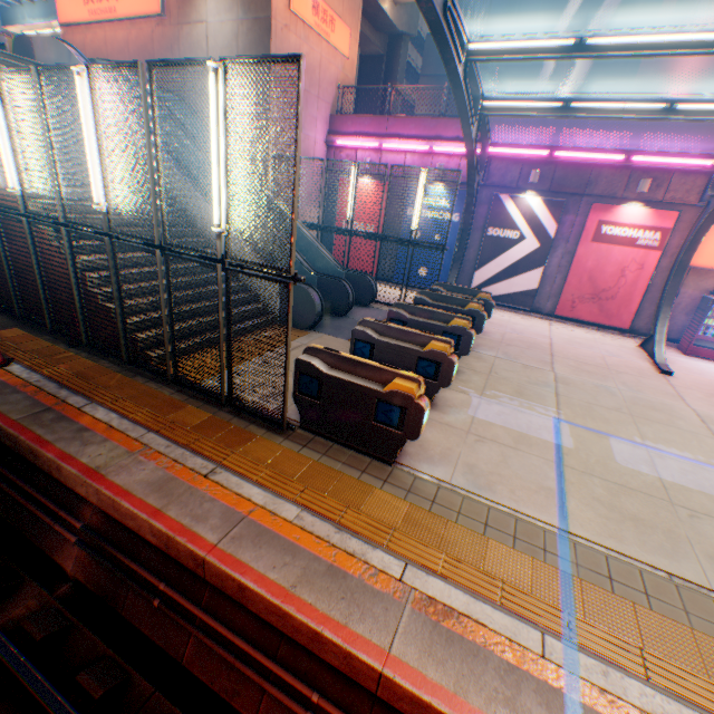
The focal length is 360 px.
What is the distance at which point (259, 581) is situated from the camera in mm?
3533

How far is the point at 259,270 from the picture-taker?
17.0ft

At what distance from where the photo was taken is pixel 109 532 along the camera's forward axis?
4492 millimetres

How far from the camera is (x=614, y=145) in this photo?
41.3 ft

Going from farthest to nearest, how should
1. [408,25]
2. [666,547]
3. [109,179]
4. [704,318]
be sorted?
[408,25] > [704,318] > [109,179] > [666,547]

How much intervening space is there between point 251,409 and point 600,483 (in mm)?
5630

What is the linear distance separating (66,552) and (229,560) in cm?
272

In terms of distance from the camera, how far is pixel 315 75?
15.0 metres

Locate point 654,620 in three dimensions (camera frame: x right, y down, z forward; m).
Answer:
(3.03, 2.68, 3.63)

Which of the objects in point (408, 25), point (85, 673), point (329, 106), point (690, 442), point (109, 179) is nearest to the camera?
point (85, 673)

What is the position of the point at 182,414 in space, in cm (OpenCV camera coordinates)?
(-288, 95, 589)

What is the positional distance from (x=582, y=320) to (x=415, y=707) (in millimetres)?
15116

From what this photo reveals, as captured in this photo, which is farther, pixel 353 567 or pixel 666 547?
pixel 666 547

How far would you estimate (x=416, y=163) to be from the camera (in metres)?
15.5

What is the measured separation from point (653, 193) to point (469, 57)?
9.03 meters

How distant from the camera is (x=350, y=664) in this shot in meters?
3.14

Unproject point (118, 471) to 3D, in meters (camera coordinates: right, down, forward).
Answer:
(-3.09, 1.48, 4.62)

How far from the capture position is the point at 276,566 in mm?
3703

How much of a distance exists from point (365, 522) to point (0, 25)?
5119 cm

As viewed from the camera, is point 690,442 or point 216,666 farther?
point 690,442

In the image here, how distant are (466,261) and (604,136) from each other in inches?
243

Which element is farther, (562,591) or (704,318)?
(704,318)

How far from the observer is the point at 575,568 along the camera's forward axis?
4098 millimetres
